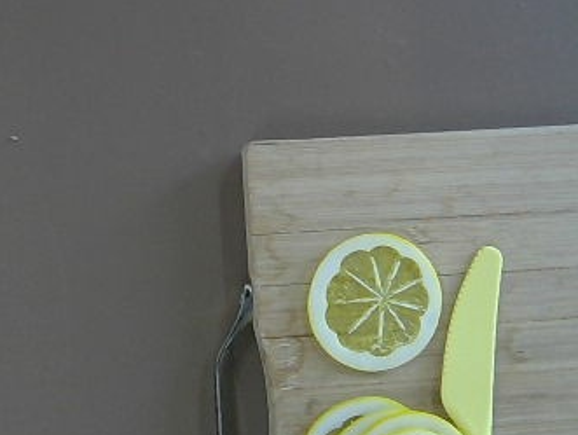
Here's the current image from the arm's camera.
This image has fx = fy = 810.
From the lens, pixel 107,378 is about 35 centimetres away.
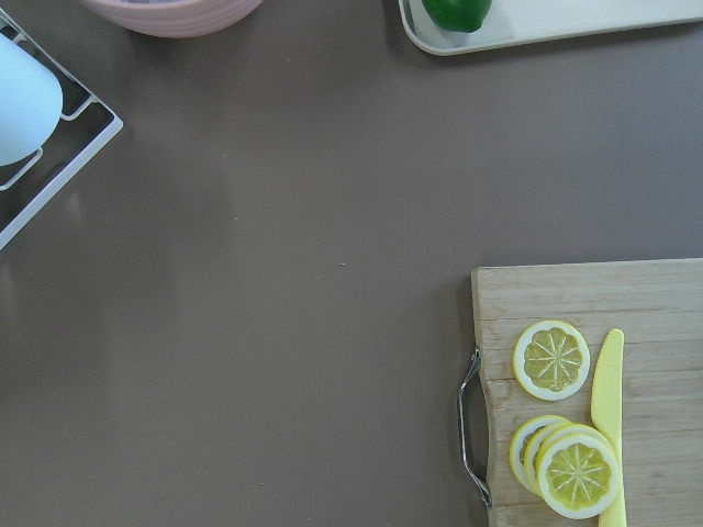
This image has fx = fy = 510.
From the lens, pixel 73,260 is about 39 centimetres away.
